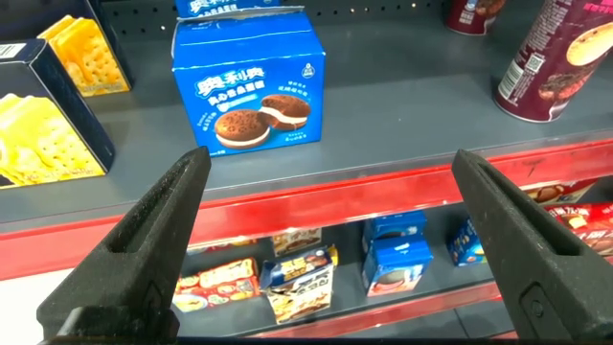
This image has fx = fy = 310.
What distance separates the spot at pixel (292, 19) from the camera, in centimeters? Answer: It's 25.9 centimeters away.
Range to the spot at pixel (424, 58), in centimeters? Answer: Its depth is about 39.8 centimeters.
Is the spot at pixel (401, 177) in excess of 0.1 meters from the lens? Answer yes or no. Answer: yes
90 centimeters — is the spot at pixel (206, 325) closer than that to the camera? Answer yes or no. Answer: yes
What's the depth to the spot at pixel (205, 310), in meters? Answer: 0.591 meters or so.
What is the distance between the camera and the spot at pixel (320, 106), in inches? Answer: About 10.4 inches.
